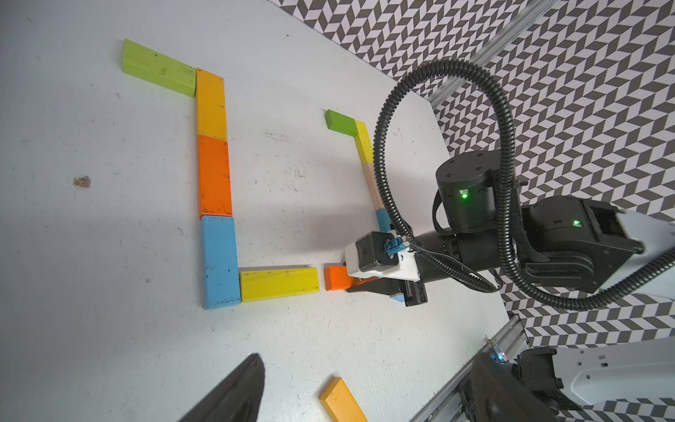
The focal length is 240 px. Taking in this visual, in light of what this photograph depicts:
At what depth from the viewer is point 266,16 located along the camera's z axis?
1.381 ft

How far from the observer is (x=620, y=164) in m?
0.545

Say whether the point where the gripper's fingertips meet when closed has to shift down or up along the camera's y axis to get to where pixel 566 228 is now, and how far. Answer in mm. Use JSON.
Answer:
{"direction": "up", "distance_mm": 48}

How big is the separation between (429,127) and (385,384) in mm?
693

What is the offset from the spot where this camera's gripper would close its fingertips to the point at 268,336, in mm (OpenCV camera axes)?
(-94, 63, 159)

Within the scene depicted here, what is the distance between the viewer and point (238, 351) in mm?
232

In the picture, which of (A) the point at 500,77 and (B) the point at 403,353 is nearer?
(B) the point at 403,353

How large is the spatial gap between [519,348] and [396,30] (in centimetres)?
82.0

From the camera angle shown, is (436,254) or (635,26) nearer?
(436,254)

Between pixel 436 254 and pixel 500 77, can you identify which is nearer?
pixel 436 254

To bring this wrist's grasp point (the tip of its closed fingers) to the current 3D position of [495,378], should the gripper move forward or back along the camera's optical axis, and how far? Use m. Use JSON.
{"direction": "back", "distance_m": 0.019}

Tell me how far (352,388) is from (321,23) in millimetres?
642

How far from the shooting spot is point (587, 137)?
0.584 m

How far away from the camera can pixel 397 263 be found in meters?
0.243

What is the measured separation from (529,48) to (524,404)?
91.5 cm

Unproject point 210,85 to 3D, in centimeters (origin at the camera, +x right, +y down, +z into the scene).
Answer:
(-17.8, -15.8, 28.8)

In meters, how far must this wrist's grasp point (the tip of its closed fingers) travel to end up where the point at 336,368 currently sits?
0.230

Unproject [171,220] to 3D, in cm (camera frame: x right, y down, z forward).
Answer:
(-18.0, -0.3, 23.0)

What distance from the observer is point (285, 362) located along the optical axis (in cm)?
25.6

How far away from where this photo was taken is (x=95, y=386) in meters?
0.169

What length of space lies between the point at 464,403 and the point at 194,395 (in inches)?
16.55

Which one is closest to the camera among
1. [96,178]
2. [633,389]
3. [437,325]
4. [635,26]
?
[96,178]

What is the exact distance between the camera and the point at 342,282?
319mm

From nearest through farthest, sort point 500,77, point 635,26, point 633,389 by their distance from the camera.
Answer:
point 633,389
point 635,26
point 500,77

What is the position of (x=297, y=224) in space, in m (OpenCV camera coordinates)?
(-0.078, 0.001, 0.322)

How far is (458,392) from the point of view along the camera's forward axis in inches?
16.48

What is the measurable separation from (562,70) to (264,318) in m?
0.875
